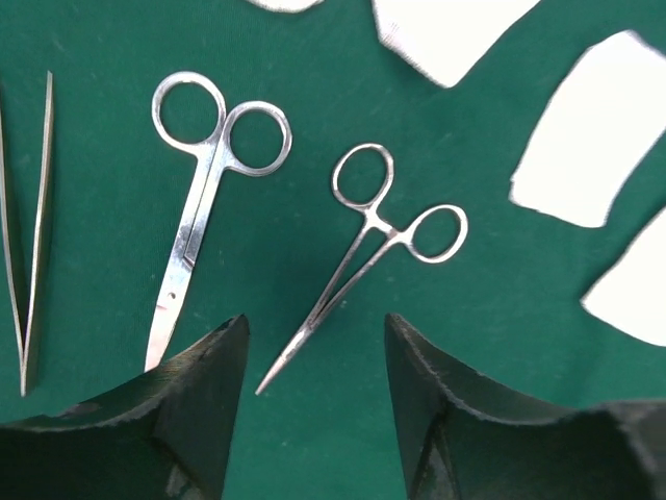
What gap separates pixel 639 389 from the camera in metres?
0.220

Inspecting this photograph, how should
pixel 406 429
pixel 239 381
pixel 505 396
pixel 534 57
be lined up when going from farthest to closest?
pixel 534 57
pixel 239 381
pixel 406 429
pixel 505 396

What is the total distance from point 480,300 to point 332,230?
3.12 inches

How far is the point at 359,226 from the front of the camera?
17.5 cm

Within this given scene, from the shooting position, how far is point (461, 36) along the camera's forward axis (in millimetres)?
149

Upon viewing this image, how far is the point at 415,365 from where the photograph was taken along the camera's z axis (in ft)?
0.318

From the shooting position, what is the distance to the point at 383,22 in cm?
14.6

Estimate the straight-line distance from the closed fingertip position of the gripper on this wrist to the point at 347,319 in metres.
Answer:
0.041

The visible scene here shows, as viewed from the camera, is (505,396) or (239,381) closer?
(505,396)

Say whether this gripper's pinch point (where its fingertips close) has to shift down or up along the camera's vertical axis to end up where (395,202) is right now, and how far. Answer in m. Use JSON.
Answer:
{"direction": "up", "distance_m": 0.046}

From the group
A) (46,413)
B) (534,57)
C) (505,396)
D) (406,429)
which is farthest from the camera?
(46,413)

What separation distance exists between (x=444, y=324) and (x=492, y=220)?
0.054 m

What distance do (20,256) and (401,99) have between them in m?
0.165

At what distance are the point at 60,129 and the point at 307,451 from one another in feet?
0.594

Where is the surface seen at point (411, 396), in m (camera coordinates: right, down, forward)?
(0.018, 0.036, 0.103)

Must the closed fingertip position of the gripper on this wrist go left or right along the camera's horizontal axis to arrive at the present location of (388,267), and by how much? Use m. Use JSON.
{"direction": "right", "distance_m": 0.030}

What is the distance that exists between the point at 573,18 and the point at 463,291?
121 mm

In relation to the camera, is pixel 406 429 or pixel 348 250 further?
pixel 348 250

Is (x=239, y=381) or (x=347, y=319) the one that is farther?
(x=347, y=319)

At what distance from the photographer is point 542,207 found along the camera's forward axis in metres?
0.180

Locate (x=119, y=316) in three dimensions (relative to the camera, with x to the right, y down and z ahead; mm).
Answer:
(-95, 27, 174)

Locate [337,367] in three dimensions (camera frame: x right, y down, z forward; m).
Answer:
(-0.001, 0.054, 0.195)

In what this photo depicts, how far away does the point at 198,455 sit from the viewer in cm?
9.2

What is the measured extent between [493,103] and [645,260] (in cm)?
10.7

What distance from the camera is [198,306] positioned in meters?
0.177

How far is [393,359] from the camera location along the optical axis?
0.130 meters

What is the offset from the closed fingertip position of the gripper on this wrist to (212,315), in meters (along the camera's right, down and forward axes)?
(-0.048, 0.003, 0.031)
